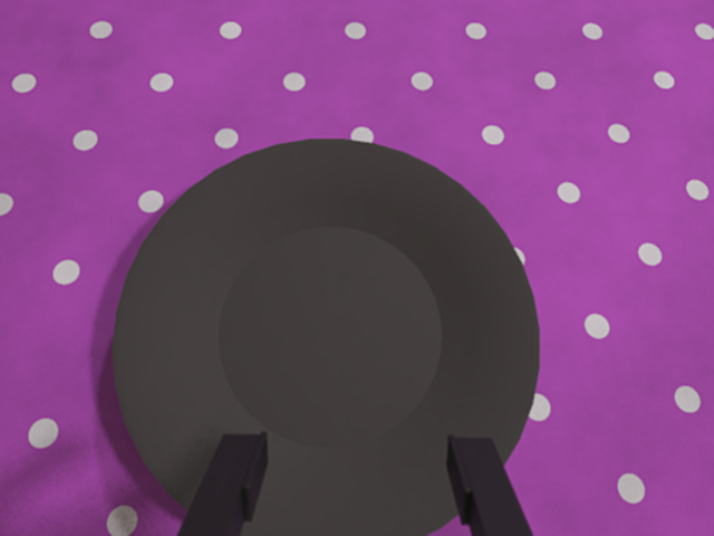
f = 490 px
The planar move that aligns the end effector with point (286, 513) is 2.8 centimetres left and 6.9 centimetres down.
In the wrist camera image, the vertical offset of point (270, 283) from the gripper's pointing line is 0.6 centimetres up.
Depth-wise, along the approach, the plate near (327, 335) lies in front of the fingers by 10.7 centimetres.
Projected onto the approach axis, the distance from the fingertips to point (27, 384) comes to 9.0 centimetres.
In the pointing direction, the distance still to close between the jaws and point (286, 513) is 5.6 centimetres.
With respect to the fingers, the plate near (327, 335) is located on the left.
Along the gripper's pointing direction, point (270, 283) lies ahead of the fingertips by 12.0 centimetres.
